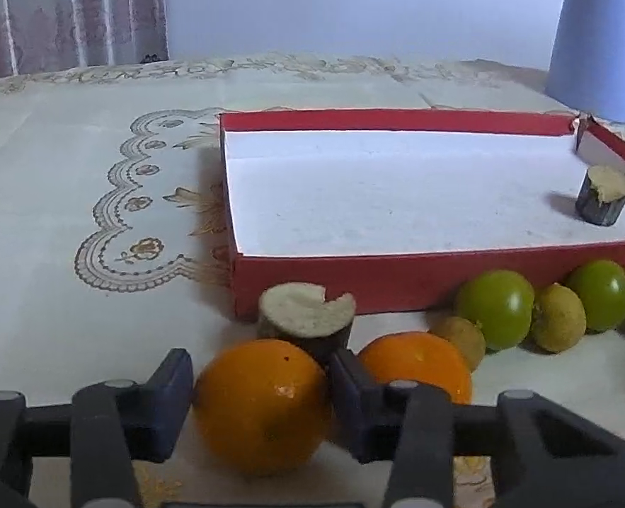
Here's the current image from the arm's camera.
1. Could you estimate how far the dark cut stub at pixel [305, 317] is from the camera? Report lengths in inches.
7.2
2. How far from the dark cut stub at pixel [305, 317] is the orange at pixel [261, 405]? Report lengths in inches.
1.8
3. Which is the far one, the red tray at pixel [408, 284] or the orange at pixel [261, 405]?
red tray
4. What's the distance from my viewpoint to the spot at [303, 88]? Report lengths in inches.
21.7
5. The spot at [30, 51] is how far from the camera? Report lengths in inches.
34.1
